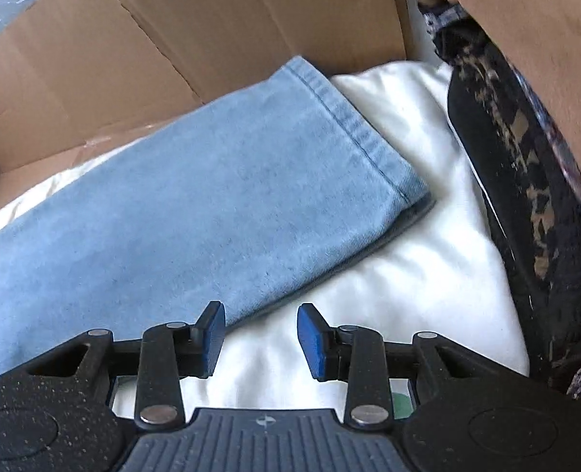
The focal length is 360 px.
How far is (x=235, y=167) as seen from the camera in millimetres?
228

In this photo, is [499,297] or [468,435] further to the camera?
[499,297]

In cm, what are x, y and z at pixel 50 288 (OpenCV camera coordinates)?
(-18.2, 4.2, 22.7)

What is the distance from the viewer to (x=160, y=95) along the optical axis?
398mm

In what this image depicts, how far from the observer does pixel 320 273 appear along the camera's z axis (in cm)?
17.1

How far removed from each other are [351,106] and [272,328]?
5.83 inches

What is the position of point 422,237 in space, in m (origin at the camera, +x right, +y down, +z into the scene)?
(0.065, 0.001, 0.169)

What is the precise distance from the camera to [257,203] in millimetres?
206

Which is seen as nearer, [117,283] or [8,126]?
[117,283]

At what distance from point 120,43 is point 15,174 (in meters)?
0.379

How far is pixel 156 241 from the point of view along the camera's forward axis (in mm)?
216

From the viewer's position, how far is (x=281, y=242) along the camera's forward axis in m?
0.187

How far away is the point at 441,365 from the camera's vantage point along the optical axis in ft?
0.234

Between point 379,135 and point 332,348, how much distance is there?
146 millimetres

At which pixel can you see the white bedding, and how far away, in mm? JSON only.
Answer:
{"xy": [416, 246], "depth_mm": 167}

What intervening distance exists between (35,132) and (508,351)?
0.642m

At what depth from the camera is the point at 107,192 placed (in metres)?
0.263

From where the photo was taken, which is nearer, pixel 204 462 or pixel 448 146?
pixel 204 462
